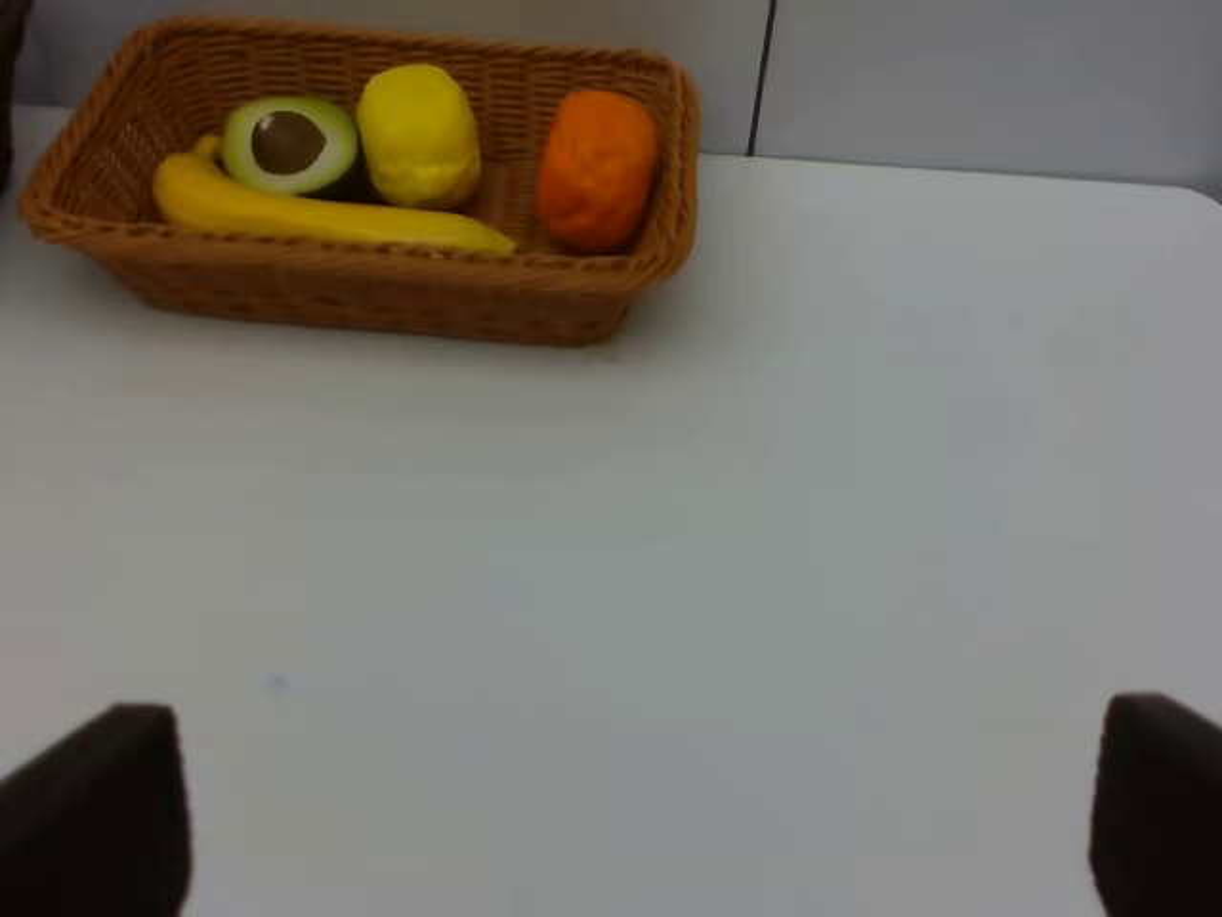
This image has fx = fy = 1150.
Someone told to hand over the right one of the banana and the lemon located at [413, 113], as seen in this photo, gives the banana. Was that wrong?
yes
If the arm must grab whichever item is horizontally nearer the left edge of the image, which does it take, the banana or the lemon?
the banana
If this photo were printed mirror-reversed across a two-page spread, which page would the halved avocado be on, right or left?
right
